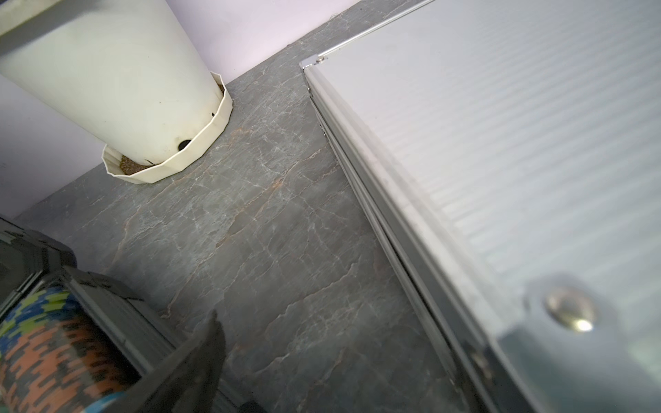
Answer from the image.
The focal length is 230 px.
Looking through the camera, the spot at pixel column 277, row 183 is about 8.2 in away.
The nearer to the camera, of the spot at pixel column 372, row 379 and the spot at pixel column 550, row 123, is the spot at pixel column 550, row 123.
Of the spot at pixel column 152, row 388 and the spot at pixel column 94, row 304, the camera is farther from the spot at pixel column 94, row 304.
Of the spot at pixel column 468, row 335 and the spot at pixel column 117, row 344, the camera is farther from the spot at pixel column 117, row 344.
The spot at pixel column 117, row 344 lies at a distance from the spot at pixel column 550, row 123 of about 8.1 in.
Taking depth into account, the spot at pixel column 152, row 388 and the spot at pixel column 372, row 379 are 4.0 in apart.
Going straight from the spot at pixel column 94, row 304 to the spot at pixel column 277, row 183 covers 5.4 in.
